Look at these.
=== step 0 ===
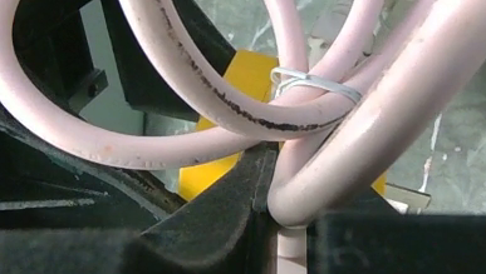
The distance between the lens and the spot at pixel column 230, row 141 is 0.120 m.
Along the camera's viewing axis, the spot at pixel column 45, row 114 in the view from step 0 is 0.118 m out.
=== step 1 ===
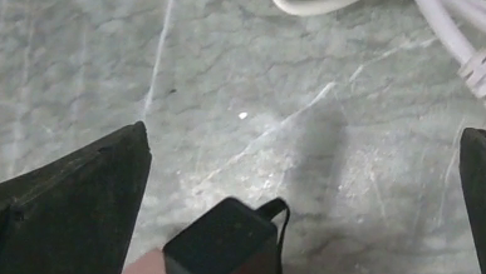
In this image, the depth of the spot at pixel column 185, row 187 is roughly 0.281 m.
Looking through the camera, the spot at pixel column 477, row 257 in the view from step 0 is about 0.032 m away.
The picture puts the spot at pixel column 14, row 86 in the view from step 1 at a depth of 0.309 m.
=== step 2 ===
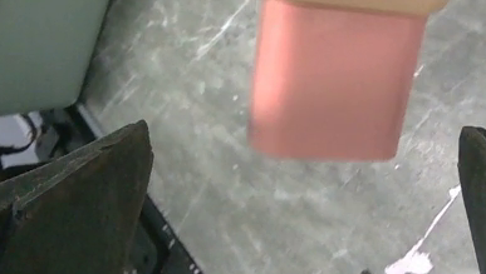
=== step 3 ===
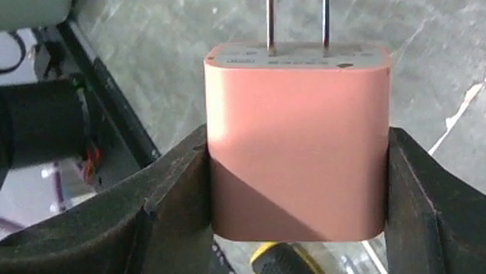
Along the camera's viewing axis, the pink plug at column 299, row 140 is 0.120 m out.
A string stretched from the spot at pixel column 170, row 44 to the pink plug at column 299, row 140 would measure 0.244 m.
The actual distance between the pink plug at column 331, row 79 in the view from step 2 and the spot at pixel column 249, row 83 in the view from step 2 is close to 0.219 m.
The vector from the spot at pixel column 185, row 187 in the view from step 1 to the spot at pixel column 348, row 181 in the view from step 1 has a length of 0.084 m.
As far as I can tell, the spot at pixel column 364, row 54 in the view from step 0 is 0.134 m from the camera.
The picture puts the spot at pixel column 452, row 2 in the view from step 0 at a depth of 0.062 m.
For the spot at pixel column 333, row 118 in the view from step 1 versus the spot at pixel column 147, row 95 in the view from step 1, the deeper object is the spot at pixel column 147, row 95 in the view from step 1.
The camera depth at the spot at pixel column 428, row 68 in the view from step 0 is 0.066 m.
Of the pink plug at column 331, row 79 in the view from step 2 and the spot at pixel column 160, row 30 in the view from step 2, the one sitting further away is the spot at pixel column 160, row 30 in the view from step 2.
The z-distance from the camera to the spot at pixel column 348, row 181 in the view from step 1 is 0.240 m.
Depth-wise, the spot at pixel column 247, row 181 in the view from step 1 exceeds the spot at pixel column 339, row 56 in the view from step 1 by 0.039 m.
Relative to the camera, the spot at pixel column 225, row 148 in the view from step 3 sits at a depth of 0.124 m.
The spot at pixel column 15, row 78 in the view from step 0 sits 0.121 m from the camera.
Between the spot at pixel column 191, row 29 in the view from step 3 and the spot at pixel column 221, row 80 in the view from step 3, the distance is 0.216 m.
